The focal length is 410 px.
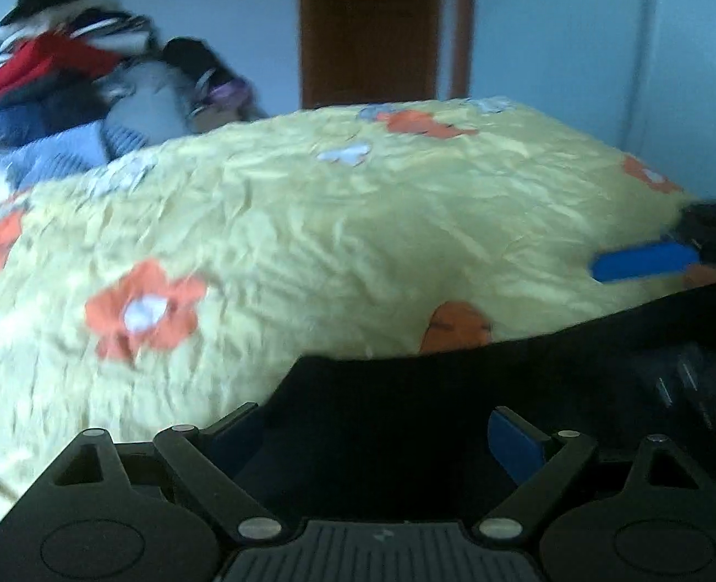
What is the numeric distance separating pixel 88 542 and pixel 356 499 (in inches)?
4.75

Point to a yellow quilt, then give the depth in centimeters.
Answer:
(332, 220), 33.2 centimeters

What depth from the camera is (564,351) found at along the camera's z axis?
213mm

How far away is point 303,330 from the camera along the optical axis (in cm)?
23.8

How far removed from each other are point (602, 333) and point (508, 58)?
1223 millimetres

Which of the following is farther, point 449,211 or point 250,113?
point 250,113

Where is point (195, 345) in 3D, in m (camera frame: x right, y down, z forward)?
(-0.098, 0.031, 0.230)

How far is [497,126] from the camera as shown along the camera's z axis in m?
0.52

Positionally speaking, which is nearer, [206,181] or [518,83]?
[206,181]

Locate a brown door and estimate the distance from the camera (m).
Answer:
[369, 27], 2.052 m

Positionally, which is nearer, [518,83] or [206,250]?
[206,250]

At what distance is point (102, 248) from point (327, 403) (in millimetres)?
274

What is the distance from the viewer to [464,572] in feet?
0.15

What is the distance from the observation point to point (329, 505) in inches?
5.75

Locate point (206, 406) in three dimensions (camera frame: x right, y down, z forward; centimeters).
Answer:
(-8.0, 5.9, 19.8)

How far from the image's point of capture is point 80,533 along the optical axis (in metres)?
0.05

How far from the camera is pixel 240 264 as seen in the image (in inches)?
11.43

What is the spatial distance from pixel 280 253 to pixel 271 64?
2188mm

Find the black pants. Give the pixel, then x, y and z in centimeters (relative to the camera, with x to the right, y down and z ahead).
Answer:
(388,385), at (1.4, 4.5, 19.3)

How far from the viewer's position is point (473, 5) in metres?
1.15
